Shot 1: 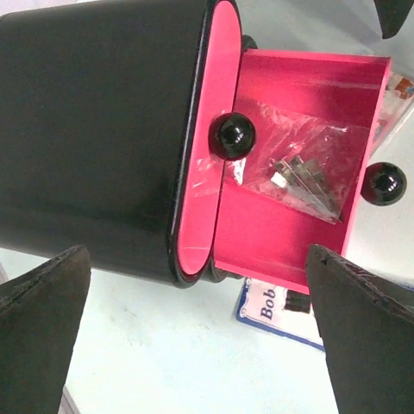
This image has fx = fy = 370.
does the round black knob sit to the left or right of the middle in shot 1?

Right.

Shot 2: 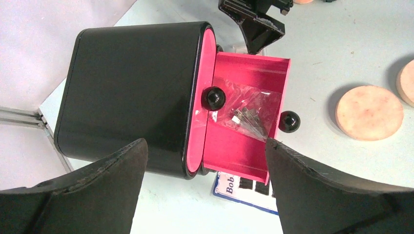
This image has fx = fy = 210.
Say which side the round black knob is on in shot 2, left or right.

Right.

